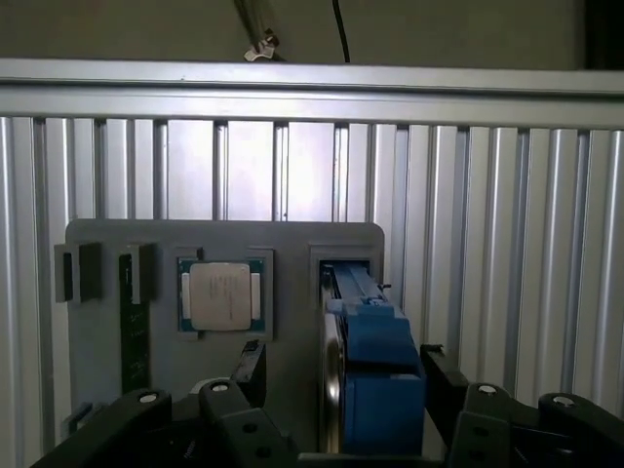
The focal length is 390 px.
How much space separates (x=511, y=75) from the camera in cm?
24.9

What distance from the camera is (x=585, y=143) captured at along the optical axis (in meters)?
0.26

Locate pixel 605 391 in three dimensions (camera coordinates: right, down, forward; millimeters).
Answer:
(201, 104, 260)

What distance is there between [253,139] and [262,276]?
8.9 cm

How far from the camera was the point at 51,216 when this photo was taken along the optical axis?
9.94 inches

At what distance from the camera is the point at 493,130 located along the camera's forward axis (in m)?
0.25

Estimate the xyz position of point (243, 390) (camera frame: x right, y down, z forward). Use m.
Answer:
(-0.021, 0.047, 0.120)

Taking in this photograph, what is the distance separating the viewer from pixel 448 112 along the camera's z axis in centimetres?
25.1

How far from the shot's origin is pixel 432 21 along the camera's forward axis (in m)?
0.84

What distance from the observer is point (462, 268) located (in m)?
0.26

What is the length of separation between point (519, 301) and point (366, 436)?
0.20m

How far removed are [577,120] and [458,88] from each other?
8.3 centimetres

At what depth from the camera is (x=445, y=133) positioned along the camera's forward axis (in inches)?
9.92

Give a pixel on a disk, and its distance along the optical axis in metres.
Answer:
(220, 294), 0.235 metres

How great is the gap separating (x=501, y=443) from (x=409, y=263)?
17.7cm
